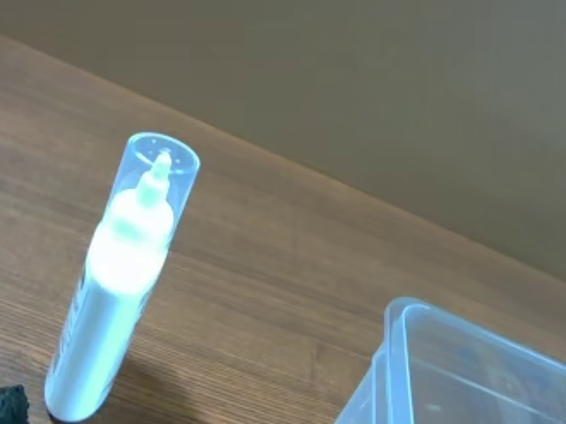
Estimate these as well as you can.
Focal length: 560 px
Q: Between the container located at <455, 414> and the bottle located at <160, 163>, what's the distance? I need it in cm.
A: Just about 21.5 cm.
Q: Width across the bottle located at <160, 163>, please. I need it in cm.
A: roughly 2.6 cm
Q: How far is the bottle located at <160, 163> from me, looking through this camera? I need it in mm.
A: I'd estimate 222 mm.
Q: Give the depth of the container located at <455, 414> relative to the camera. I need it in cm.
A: 31.3 cm or so.
